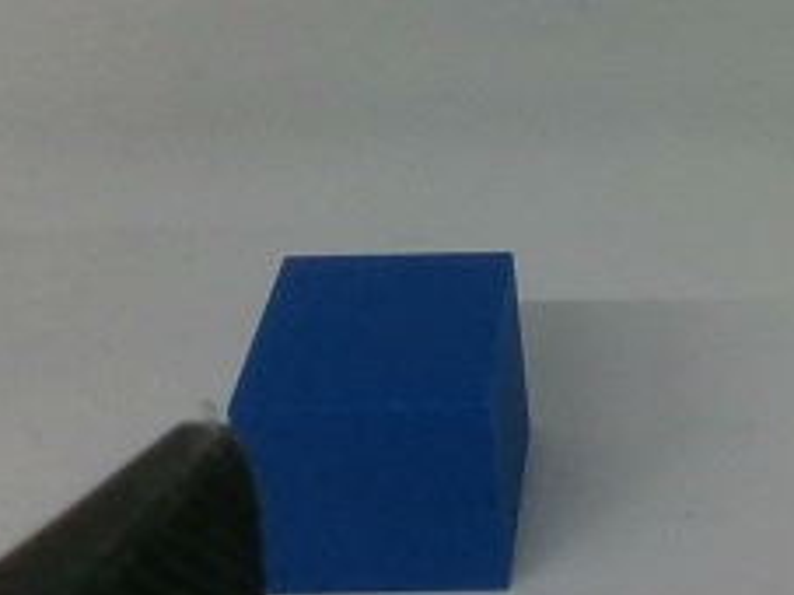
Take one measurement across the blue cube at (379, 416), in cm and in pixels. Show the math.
Real span ≈ 6.7 cm
Edge pixels: (376, 255), (383, 591)
Span in the image = √((383 − 376)² + (591 − 255)²) = 336 px
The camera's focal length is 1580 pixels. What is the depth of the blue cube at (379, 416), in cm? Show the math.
Depth = focal length × real span ÷ span in the image = 1580 × 6.7 ÷ 336 = 31.5 cm
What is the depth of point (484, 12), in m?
0.547
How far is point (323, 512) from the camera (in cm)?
30.2
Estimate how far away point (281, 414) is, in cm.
29.0
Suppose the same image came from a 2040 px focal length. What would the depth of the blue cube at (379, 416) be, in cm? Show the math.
Depth = focal length × real span ÷ span in the image = 2040 × 6.7 ÷ 336 = 40.7 cm
